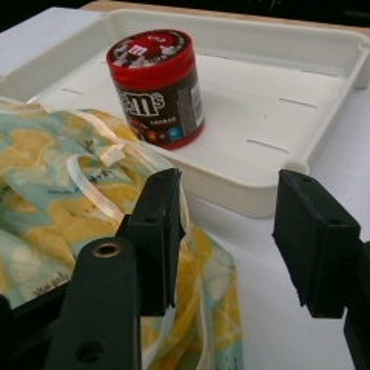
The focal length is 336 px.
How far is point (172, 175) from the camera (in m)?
0.101
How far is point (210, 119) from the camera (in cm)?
29.8
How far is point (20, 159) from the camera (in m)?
0.212
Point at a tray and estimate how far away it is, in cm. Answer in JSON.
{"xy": [327, 53], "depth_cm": 31.7}
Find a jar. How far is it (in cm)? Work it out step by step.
Pixel: (157, 85)
Endpoints: (120, 99), (197, 80)
Span in the image = √((197 − 120)² + (99 − 80)²) = 79 px
Actual span ≈ 5.8 cm
Depth = focal length × actual span ÷ span in the image = 336 × 5.8 ÷ 79 = 24.7 cm
